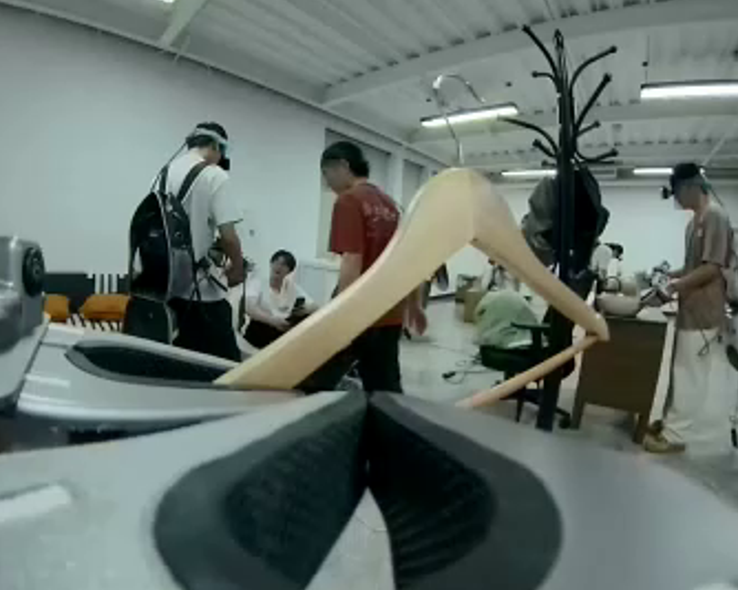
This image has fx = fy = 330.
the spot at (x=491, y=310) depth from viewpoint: 2.32 metres
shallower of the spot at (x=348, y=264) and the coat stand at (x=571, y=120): The coat stand at (x=571, y=120)
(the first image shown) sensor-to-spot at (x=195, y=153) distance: 1.38 metres
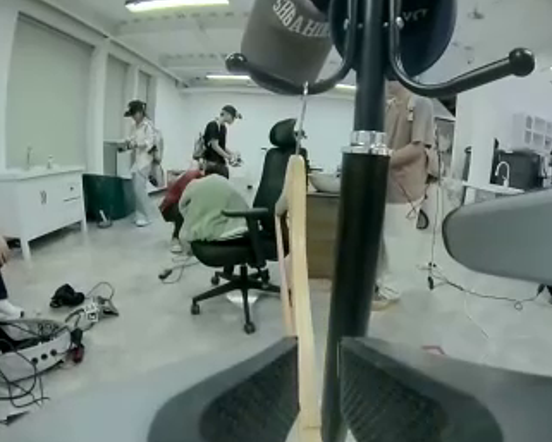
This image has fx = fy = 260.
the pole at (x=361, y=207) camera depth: 0.25 metres
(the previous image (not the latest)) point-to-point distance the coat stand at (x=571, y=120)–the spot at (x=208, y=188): 1.35 metres
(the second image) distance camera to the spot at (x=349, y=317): 0.28 metres
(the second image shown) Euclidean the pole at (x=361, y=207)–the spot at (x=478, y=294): 2.21 metres
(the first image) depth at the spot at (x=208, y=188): 1.27 metres
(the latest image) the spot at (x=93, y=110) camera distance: 3.52 metres
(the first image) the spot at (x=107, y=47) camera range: 2.00 metres
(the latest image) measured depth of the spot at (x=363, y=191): 0.24 metres
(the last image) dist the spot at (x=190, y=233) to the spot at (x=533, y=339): 2.32 metres
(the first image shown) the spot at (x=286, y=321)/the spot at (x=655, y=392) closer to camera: The spot at (x=655, y=392)
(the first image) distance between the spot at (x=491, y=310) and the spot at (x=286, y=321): 1.59 metres
